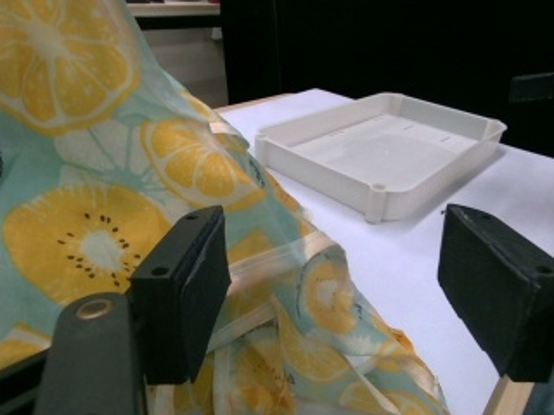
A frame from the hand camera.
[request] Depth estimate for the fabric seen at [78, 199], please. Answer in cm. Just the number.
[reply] 12.6
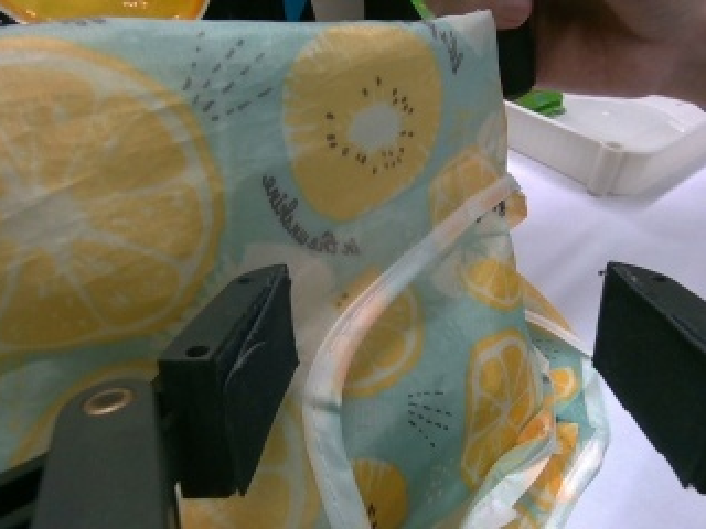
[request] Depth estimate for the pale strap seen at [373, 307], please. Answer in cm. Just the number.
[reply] 13.4
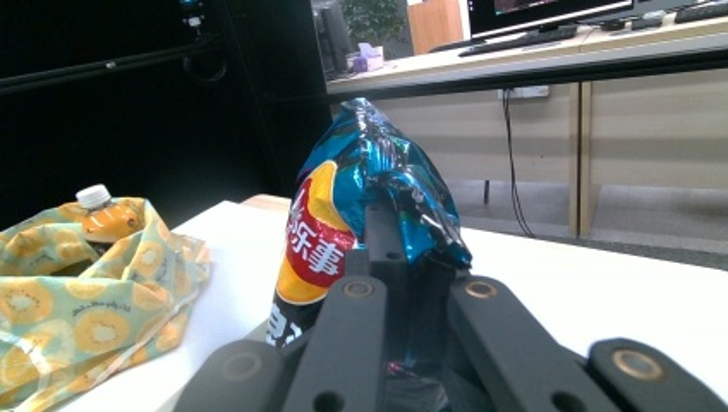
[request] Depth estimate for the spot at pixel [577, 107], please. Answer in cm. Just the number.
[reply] 124.2
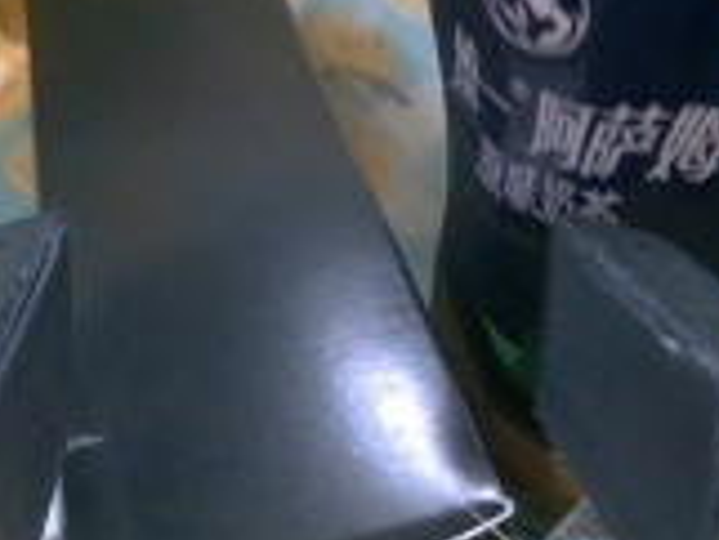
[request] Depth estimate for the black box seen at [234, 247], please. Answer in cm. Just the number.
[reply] 13.0
